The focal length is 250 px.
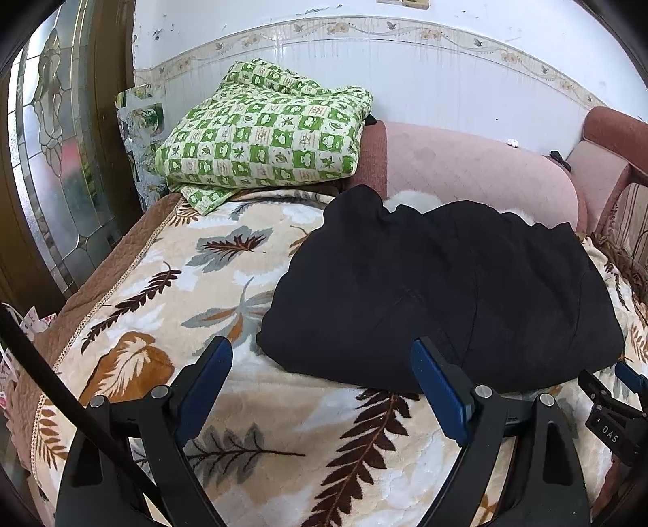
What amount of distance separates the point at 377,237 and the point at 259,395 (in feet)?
0.662

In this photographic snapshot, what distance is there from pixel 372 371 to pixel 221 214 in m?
0.481

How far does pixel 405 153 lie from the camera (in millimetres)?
511

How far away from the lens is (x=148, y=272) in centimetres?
38.5

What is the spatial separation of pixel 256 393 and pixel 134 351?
0.162 metres

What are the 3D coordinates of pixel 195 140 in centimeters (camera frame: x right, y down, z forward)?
(-29.9, -30.6, 47.6)

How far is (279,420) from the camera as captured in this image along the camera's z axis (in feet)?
0.646

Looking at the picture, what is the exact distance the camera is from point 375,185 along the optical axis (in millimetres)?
537

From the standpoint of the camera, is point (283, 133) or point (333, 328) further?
point (283, 133)

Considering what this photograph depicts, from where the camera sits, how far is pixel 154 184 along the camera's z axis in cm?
71.7

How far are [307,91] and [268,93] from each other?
0.126 meters

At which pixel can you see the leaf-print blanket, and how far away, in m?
(259,405), 0.207 m

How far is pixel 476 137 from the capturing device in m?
0.573

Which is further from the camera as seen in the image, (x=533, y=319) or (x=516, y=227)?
(x=516, y=227)

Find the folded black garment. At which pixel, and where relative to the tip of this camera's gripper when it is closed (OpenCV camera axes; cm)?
(442,292), offset (10.0, -1.7, 6.1)

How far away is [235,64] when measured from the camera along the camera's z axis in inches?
22.68

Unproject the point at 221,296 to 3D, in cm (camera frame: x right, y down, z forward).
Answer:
(-14.4, 3.7, 33.4)

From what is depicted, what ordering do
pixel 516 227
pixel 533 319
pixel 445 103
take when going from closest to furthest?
pixel 533 319, pixel 516 227, pixel 445 103

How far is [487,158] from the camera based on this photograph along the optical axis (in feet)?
1.580
